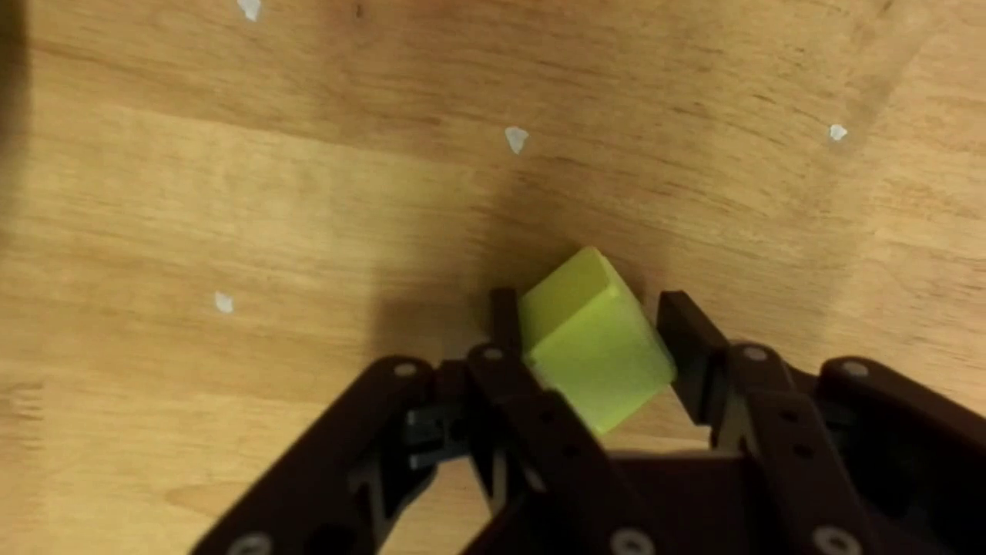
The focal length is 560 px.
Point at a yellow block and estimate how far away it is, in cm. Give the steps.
Pixel: (601, 354)
Edge pixels: (543, 279), (638, 408)
Apparent size = √((638 - 543)² + (408 - 279)²) = 160 px
Actual size ≈ 4.4 cm
Depth = focal length · actual size / apparent size = 560 · 4.4 / 160 = 15.4 cm
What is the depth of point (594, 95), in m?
0.153
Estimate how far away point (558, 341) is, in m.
0.142
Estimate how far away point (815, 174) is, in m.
0.168
